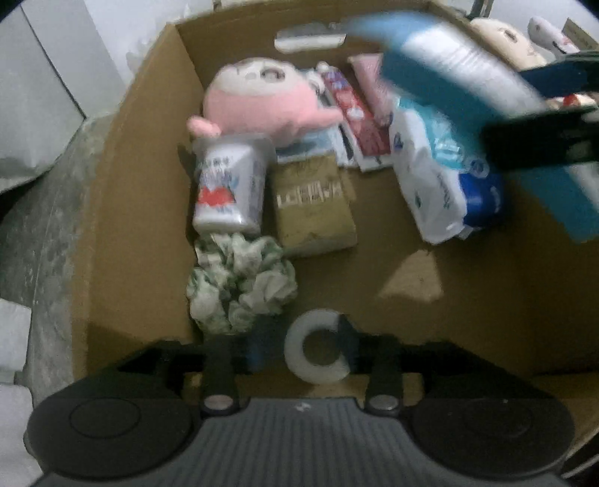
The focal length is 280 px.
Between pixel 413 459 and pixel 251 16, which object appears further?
pixel 251 16

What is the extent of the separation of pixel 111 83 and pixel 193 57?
0.98 m

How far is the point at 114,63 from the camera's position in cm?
72.8

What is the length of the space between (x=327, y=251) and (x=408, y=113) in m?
0.12

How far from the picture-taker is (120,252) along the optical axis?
117 mm

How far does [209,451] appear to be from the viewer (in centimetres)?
4.1

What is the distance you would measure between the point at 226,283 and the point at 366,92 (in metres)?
0.22

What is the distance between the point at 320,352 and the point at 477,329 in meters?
0.12

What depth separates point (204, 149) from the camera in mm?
190

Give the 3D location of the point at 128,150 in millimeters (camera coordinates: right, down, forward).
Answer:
(-99, -56, 132)

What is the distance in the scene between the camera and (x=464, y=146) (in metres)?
0.18

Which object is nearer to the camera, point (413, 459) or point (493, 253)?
point (413, 459)

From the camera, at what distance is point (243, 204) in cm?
17.6

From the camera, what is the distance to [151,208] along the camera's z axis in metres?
0.15

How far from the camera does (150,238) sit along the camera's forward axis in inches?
5.78

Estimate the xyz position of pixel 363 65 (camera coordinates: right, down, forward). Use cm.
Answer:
(6.6, -19.2, 24.3)

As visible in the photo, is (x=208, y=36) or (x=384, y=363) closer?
(x=384, y=363)

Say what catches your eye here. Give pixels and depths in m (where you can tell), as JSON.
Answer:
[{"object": "green-white ruffled puff", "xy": [239, 284], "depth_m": 0.171}, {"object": "pink plush", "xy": [262, 101], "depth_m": 0.186}, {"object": "white-blue tissue pack", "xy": [438, 180], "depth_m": 0.167}, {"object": "tan carton", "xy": [314, 202], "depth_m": 0.191}, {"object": "open cardboard box", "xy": [142, 180], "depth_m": 0.144}, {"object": "white ring", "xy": [318, 371]}]
